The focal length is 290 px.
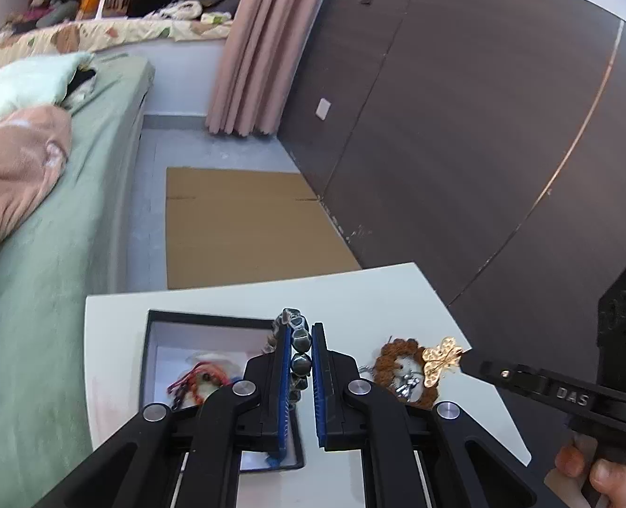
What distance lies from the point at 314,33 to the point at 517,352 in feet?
5.544

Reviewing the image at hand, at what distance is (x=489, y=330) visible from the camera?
2.100 feet

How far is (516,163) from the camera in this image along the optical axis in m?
0.555

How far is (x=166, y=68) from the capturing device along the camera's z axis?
1.147m

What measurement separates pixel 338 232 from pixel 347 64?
0.760 metres

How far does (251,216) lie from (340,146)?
483 mm

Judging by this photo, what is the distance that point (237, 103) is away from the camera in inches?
52.92

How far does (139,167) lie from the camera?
3.589 feet

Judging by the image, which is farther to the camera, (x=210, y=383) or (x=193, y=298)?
(x=193, y=298)

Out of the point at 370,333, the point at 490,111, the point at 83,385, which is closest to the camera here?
the point at 83,385

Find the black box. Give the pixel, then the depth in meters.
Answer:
(148, 363), 0.169 meters

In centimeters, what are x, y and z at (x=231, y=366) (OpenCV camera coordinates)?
(-7.0, 9.7, 22.8)

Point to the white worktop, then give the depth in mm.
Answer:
(345, 297), 342 mm

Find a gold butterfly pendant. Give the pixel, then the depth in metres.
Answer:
(441, 358), 0.192 metres

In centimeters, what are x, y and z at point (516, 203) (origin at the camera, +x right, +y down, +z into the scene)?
(49.8, -12.4, 56.8)

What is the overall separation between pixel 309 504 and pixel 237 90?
1.583 metres

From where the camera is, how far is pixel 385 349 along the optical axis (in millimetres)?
290

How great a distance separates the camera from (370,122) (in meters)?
1.001

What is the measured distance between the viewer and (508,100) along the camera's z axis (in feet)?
1.762
